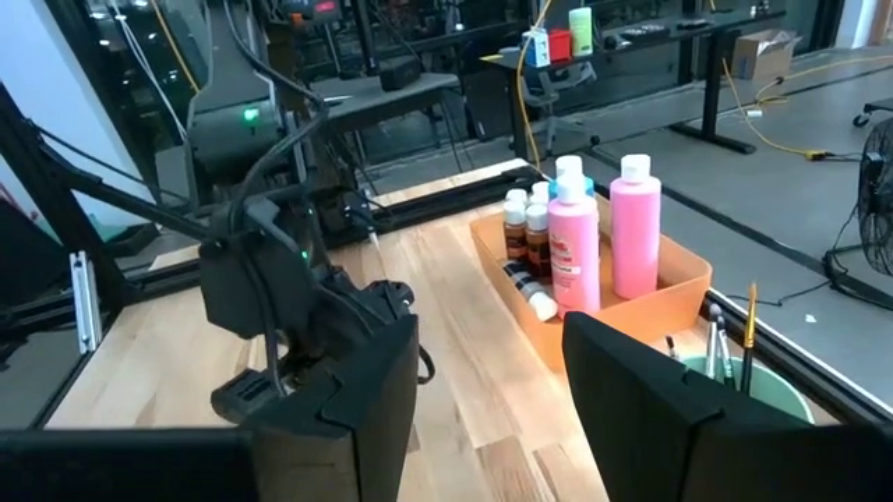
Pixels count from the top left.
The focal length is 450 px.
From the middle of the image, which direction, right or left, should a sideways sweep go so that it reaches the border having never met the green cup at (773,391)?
left
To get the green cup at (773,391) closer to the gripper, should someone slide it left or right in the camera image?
left
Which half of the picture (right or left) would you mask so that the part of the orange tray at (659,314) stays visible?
left
